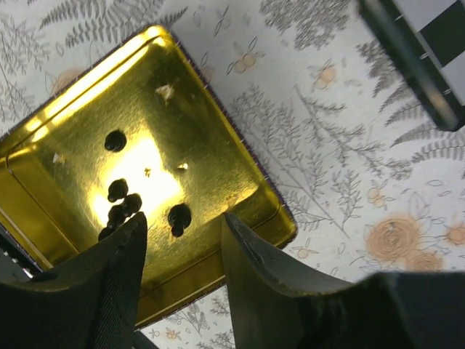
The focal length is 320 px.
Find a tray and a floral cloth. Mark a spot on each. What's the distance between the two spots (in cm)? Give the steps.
Tray: at (41, 178), depth ≈ 25.9 cm
Floral cloth: at (381, 178), depth ≈ 25.7 cm
Difference in the image plane ≈ 28.0 cm
Depth difference = 25.9 − 25.7 = 0.2 cm
Straight-line distance = √(difference in the image plane² + depth difference²) = √(28.0² + 0.2²) = 28.0 cm
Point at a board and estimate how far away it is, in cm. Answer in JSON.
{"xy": [432, 33], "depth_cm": 21.1}
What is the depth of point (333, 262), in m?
0.278
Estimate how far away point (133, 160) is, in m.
0.254
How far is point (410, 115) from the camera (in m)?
0.242
